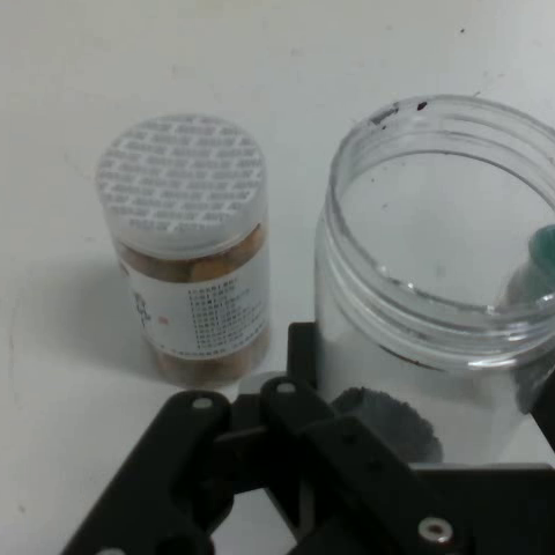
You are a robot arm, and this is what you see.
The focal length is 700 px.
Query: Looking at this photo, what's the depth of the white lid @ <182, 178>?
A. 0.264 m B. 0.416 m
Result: A.
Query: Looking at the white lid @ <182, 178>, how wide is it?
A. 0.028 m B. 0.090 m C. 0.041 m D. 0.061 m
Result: D.
